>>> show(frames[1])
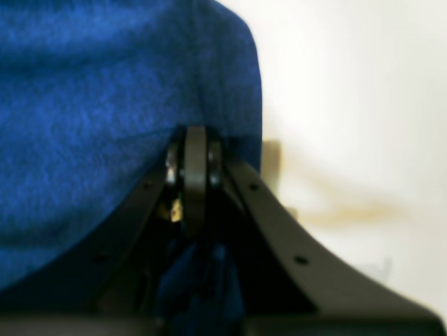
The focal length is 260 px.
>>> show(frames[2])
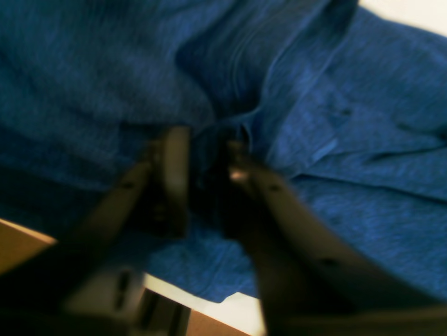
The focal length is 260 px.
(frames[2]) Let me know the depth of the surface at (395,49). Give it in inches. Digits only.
5.3
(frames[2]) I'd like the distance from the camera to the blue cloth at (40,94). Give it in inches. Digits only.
5.0
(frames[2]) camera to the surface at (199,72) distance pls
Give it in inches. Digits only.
4.8
